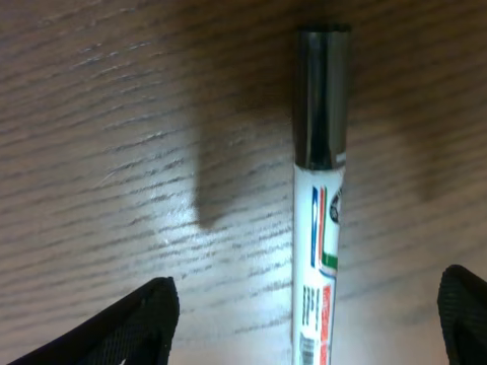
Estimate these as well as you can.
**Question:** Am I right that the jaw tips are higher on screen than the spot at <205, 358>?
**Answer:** Yes.

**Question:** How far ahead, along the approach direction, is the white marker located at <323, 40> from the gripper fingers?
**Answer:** 1.6 centimeters.

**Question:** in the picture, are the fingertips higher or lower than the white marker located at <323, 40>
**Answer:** Lower.

